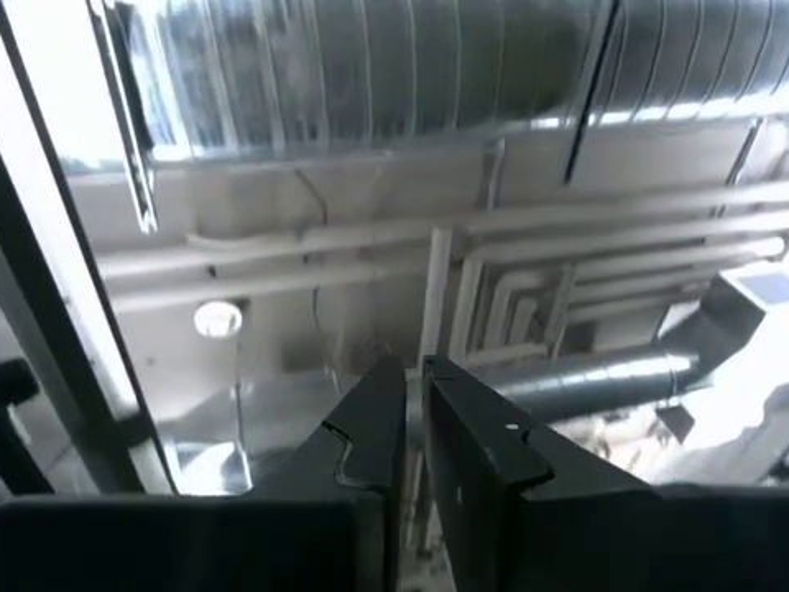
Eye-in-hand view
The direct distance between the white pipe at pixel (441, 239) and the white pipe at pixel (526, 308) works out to 423 mm.
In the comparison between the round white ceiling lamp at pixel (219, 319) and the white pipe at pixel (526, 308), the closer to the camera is the round white ceiling lamp.
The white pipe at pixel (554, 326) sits 1693 mm from the camera.
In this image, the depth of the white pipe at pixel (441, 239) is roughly 1395 mm.
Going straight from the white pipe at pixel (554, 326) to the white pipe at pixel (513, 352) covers 155 mm.
